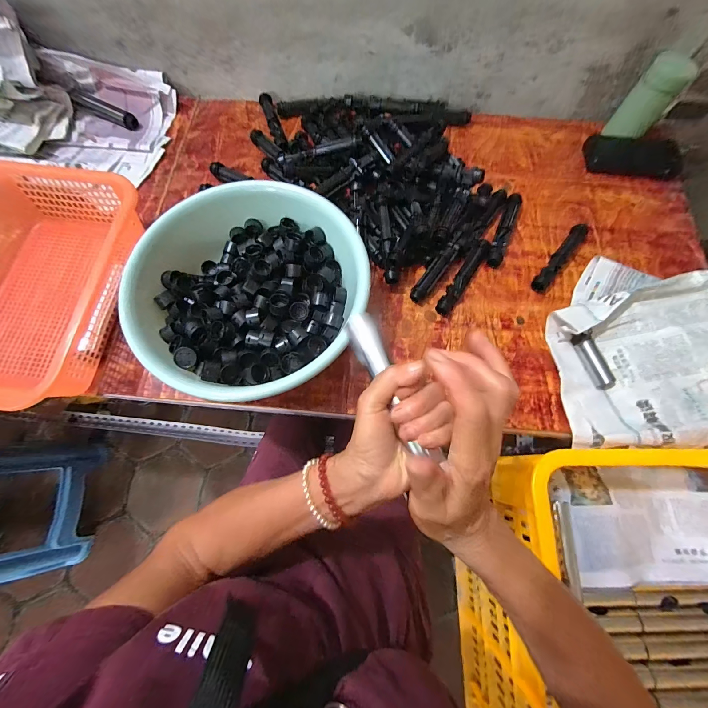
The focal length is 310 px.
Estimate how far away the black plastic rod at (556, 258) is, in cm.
50.1
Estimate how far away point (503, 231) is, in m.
0.508
